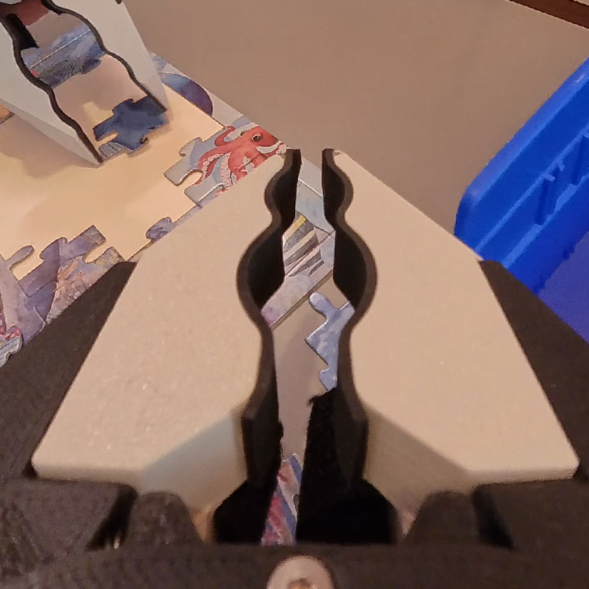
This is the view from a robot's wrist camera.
From where this photo was taken, how far away is the table at (327, 48)?
a) 594 mm b) 193 mm c) 338 mm d) 110 mm
c)
Tell me how far into the scene point (427, 226) sits, measured from the camera.
a) 997 mm b) 217 mm c) 102 mm d) 466 mm
c)
Compare point (184, 111) with point (517, 481): which one is closer to the camera?
a) point (184, 111) b) point (517, 481)
b)
Which has more distance from the camera: point (363, 121) or point (380, 252)?
a) point (380, 252) b) point (363, 121)
b)
Find the depth of point (265, 387).
a) 37 mm b) 76 mm c) 18 mm
b)
Distance, point (427, 226) to the table at (327, 48)?
a) 33 mm b) 136 mm c) 279 mm d) 67 mm
c)
If I'm looking through this camera, how far away is point (440, 33)?
a) 326 mm b) 1489 mm c) 696 mm
a)
